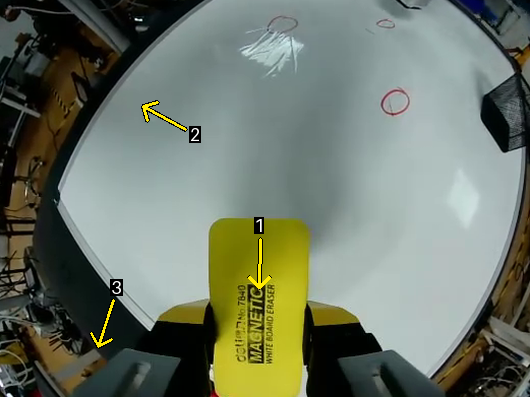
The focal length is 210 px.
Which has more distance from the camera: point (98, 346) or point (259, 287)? point (98, 346)
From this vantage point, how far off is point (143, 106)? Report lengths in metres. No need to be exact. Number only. 0.21
